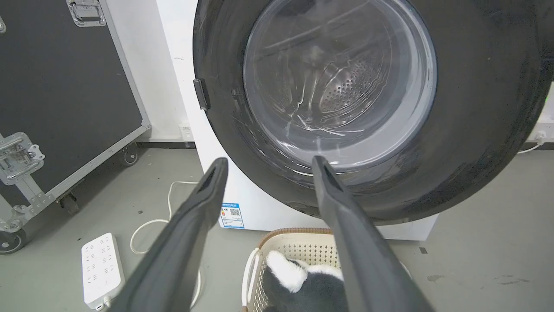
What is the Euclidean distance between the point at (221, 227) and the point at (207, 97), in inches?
17.2in.
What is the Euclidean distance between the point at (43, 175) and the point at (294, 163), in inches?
33.0in.
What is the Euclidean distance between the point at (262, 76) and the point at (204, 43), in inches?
4.9in.
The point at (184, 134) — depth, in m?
1.173m.
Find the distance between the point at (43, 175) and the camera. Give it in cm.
66.8cm.
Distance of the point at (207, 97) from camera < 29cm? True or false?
False.
